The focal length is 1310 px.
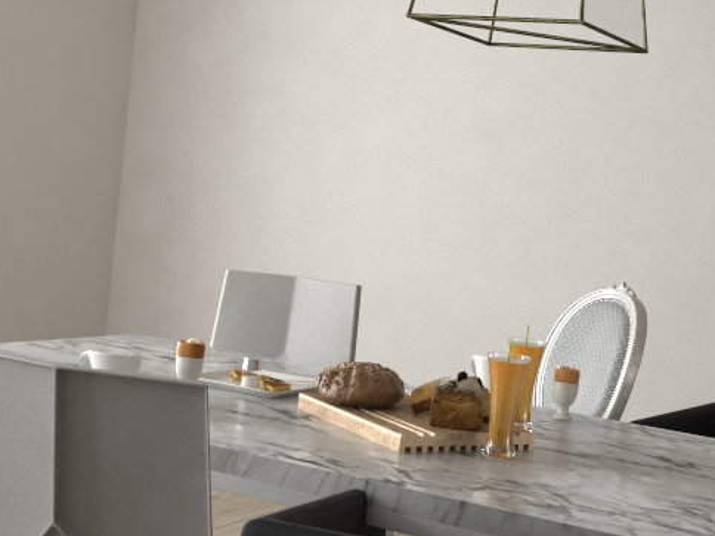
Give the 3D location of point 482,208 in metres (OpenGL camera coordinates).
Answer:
(0.50, 0.23, -5.17)

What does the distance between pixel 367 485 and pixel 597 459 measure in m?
0.48

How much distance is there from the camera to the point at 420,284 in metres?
5.32

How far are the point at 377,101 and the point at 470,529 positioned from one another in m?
3.81

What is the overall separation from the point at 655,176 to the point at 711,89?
0.38 meters

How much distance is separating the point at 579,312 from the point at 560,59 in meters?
2.16

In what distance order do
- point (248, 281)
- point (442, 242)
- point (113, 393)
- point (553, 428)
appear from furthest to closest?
point (442, 242) > point (248, 281) > point (553, 428) > point (113, 393)

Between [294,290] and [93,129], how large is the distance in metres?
2.81

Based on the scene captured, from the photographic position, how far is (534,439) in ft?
7.12

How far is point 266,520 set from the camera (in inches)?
60.7

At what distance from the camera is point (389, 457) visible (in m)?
2.01

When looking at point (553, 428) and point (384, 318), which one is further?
point (384, 318)

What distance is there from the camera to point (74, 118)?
583 centimetres

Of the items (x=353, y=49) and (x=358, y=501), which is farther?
(x=353, y=49)

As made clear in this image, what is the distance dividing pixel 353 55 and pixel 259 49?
48 cm

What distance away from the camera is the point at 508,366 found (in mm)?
2033

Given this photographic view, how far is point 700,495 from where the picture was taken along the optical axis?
1931 millimetres

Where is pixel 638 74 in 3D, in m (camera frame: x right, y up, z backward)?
(1.05, 0.73, -4.83)

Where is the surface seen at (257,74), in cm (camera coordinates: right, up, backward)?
(-43, 84, -573)

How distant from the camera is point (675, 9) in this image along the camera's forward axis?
15.6ft

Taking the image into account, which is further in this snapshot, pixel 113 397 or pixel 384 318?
pixel 384 318

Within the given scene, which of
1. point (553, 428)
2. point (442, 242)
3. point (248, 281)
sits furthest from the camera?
point (442, 242)

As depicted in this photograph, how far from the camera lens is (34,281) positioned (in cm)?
575
